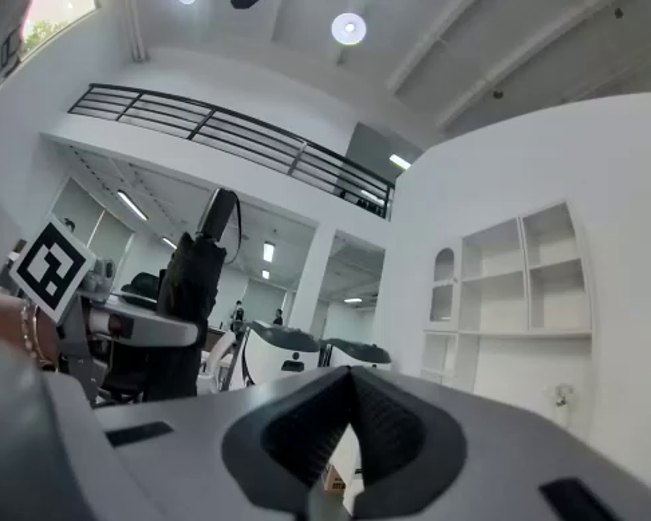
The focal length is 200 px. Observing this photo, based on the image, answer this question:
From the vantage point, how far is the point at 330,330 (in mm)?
6444

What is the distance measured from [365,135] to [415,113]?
1.65 metres

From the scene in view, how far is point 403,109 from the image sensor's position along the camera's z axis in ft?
12.82

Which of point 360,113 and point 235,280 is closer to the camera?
point 360,113

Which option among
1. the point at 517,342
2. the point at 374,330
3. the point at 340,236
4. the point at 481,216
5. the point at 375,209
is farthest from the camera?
the point at 375,209

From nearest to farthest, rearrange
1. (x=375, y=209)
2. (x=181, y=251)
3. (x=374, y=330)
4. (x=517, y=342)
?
(x=181, y=251)
(x=517, y=342)
(x=374, y=330)
(x=375, y=209)

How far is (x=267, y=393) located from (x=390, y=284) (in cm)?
241.5

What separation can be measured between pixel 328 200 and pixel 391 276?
127.7cm

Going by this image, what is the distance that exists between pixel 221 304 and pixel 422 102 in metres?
8.02

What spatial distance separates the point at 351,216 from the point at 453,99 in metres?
4.09

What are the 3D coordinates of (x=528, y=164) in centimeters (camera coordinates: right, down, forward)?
(143.9, -72.7, 94.6)

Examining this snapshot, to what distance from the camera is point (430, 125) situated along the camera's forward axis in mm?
4121

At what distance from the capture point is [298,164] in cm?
284.5

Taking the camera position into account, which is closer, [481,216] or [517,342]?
[517,342]

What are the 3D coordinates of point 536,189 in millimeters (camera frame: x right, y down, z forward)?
(1374, -493, 870)

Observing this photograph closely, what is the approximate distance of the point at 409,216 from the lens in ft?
7.93

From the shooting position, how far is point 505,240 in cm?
101.3

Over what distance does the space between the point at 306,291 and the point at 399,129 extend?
12.731ft

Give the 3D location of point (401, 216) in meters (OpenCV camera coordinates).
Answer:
(1.035, -0.620, 2.620)

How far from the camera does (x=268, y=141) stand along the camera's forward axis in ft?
9.19

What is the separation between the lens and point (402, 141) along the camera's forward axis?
3.76m

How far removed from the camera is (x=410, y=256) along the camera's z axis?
212.5 cm

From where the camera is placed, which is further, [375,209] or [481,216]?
[375,209]
